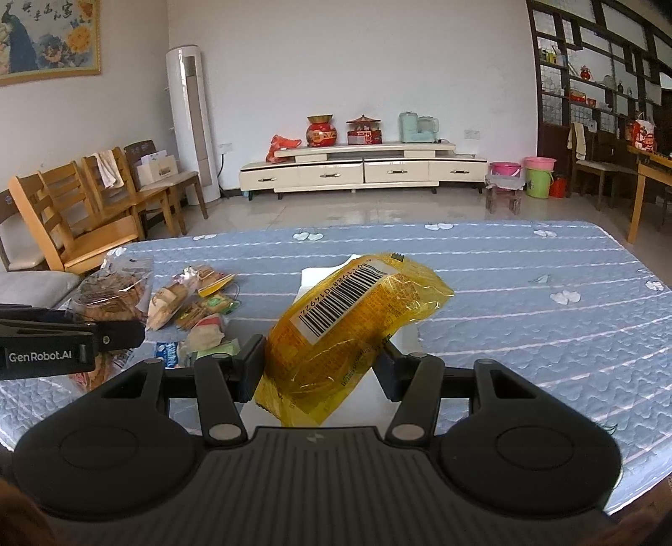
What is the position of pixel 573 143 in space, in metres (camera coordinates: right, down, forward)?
(2.271, -1.140, 1.974)

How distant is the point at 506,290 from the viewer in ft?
1.342

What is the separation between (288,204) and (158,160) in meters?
1.175

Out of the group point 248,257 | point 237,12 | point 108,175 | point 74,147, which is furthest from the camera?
point 237,12

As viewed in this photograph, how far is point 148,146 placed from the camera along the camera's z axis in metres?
2.180

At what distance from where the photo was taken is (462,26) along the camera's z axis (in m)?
1.875

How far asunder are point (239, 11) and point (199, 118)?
1.141 m

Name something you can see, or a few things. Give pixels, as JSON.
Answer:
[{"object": "yellow packet", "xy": [357, 319]}]

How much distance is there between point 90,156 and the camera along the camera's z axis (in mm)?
1680

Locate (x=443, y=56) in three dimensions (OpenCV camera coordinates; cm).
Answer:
(103.0, -182.2, 206.7)

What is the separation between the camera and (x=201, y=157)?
264.8 centimetres

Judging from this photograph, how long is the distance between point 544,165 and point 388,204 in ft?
4.849

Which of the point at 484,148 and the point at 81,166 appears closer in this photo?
the point at 81,166

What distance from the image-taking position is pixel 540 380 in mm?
257

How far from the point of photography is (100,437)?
4.6 cm

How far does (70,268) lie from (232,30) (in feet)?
8.423

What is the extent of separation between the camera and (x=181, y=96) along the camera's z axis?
2.328m

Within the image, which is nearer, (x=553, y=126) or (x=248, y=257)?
(x=248, y=257)
